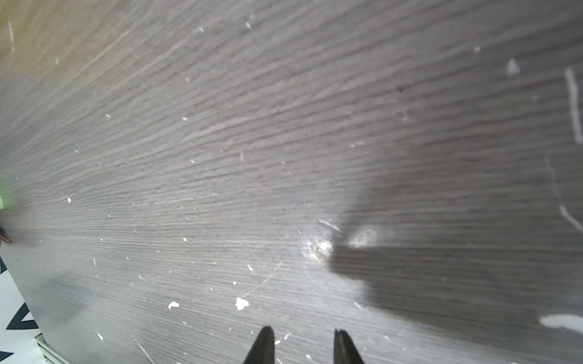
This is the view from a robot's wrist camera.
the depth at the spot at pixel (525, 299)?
72 millimetres

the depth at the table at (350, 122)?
87 millimetres

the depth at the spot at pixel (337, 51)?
83 millimetres

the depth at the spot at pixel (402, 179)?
82 millimetres

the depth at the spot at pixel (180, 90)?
125 millimetres

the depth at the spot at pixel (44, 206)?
274 millimetres

